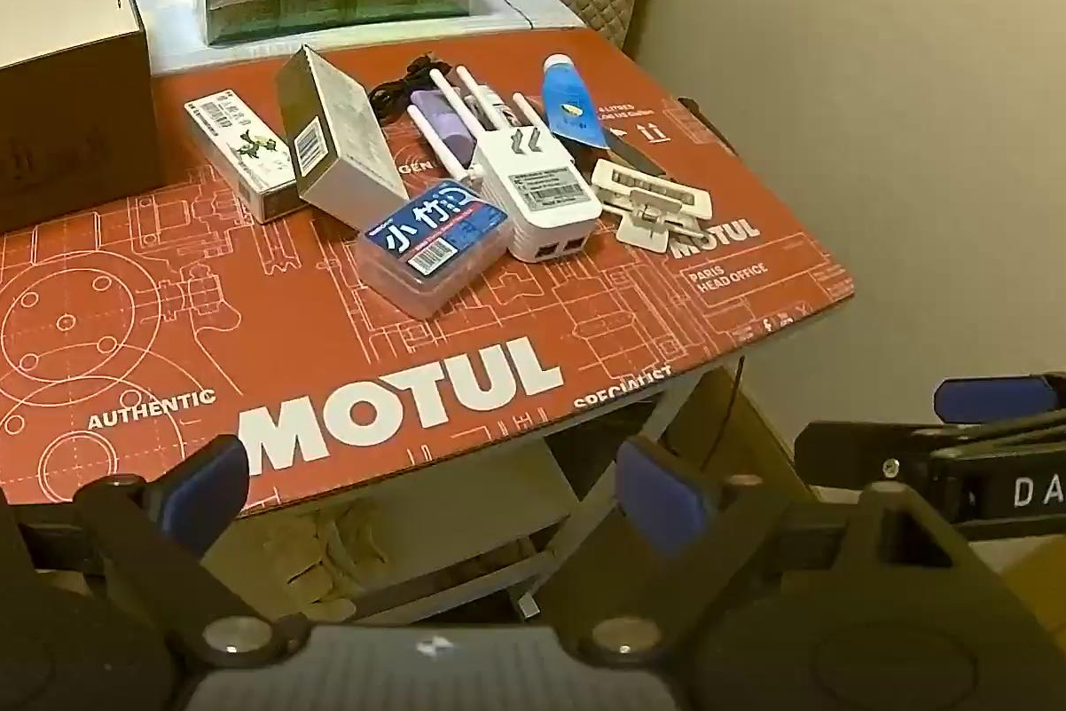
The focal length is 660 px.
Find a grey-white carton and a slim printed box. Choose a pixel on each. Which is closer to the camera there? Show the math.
Grey-white carton: pixel (333, 147), depth ≈ 36.8 cm
Slim printed box: pixel (235, 156), depth ≈ 41.3 cm
Depths: 36.8 < 41.3
Closer: grey-white carton
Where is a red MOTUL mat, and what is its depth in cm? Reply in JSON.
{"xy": [118, 341], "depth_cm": 33.5}
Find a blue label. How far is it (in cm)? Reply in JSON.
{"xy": [437, 246], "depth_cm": 36.9}
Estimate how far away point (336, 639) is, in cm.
6.0
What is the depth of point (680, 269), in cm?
42.6
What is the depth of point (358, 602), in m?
0.660
